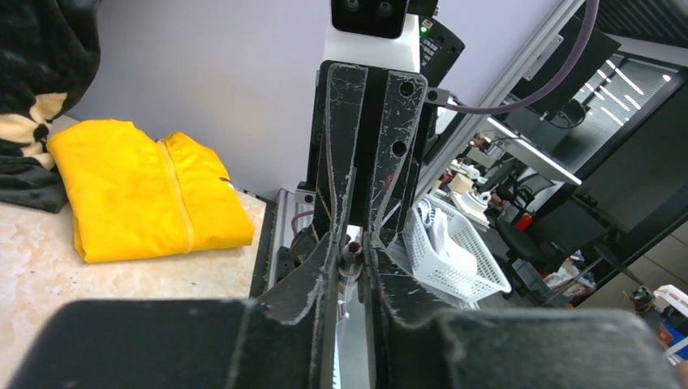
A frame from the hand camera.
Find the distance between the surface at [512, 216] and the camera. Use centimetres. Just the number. 414.7
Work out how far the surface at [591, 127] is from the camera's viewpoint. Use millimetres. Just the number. 4640
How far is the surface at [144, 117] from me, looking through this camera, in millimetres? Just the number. 722
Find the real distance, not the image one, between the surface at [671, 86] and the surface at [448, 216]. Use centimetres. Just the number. 467.2
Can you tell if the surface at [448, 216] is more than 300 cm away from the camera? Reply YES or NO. NO
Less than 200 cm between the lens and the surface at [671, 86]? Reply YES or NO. NO
